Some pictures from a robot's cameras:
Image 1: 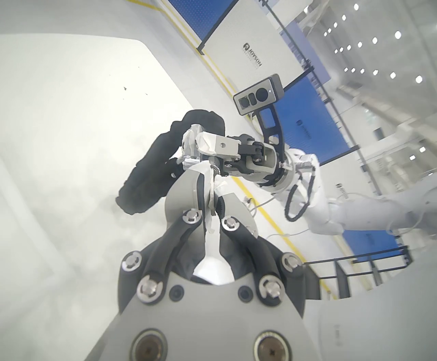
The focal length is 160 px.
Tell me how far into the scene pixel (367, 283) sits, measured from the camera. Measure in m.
3.86
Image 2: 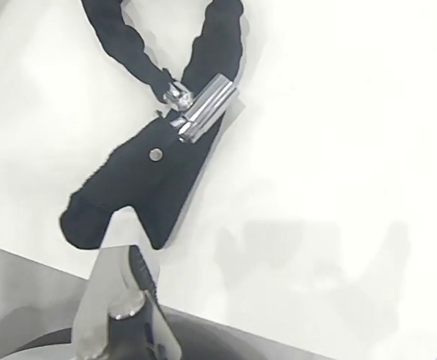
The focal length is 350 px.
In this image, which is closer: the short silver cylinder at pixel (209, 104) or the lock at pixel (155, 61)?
short silver cylinder
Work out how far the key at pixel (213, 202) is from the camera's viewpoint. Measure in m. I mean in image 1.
0.12
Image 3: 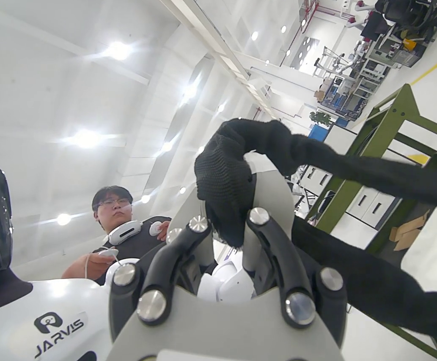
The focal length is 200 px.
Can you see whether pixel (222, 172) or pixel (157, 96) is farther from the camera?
pixel (157, 96)
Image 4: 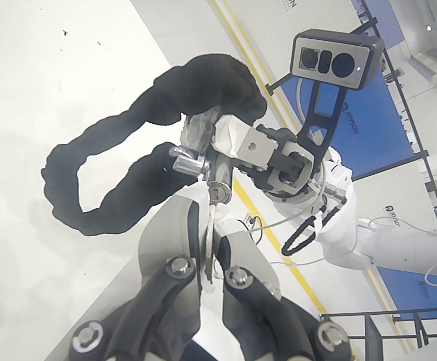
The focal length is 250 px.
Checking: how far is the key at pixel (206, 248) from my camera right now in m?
0.11
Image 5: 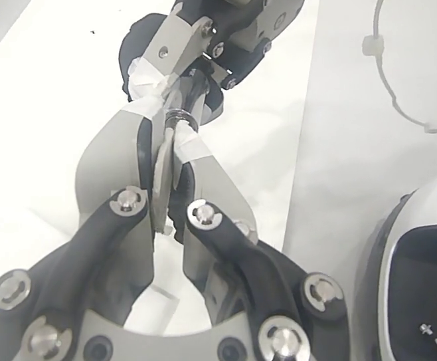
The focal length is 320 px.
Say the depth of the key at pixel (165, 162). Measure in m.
0.12
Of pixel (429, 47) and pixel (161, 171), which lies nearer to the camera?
pixel (161, 171)
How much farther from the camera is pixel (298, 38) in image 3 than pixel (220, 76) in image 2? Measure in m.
5.86
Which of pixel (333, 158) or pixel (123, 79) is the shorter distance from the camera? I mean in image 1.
pixel (123, 79)
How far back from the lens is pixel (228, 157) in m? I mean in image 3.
0.10
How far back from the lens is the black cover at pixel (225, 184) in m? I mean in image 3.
0.10
